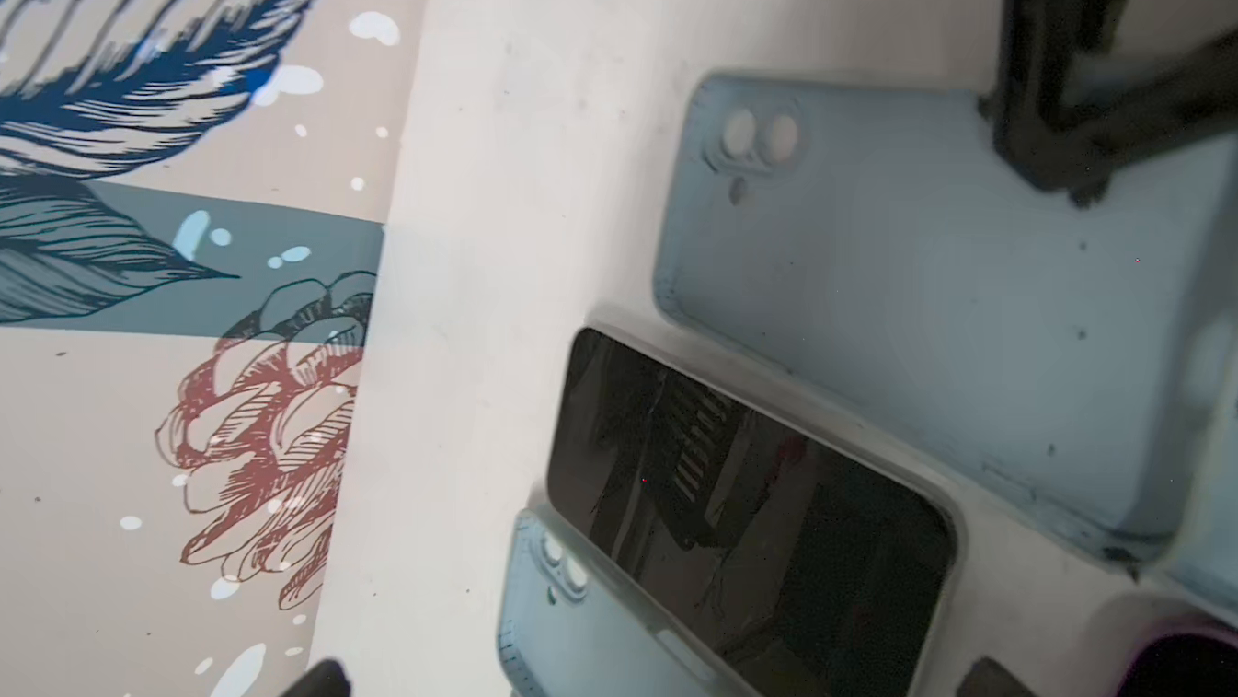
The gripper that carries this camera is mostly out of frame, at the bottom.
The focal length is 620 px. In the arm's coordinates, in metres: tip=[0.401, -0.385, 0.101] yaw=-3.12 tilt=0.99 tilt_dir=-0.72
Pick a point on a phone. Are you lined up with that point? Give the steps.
Phone: pixel (797, 556)
Where the gripper would land if lowered straight down: (895, 593)
Error right in the image ≈ -0.028 m
Error up in the image ≈ 0.005 m
Image right, in the arm's axes = (cos(yaw), sin(yaw)) = (cos(-3.12), sin(-3.12)) = (-1.000, -0.022)
Image up, in the arm's axes = (-sin(yaw), cos(yaw)) = (0.022, -1.000)
Move = error right · image right + error up · image up = -0.028 · (-1.000, -0.022) + 0.005 · (0.022, -1.000) = (0.028, -0.004) m
Goal = tip + move = (0.401, -0.385) + (0.028, -0.004) = (0.429, -0.389) m
Length of the move = √(0.028² + (-0.004)²) = 0.028 m
Lined up (within 0.02 m)? 0.028 ≥ 0.02, so no
